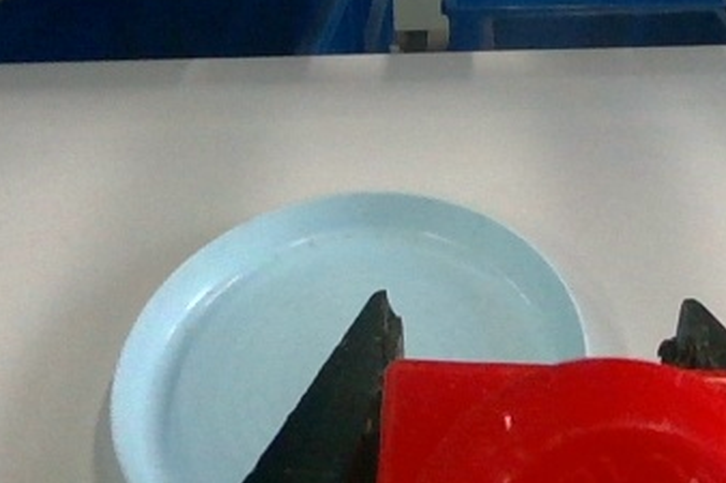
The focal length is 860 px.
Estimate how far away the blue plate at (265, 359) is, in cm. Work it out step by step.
Real size ≈ 18.3 cm
Opposite edges: (111, 433), (520, 238)
Size in pixels = √((520 - 111)² + (433 - 238)²) = 453 px
Depth = focal length · real size / size in pixels = 860 · 18.3 / 453 = 34.7 cm
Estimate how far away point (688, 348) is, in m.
0.085
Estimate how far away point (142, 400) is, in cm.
33.5
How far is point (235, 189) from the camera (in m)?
0.449
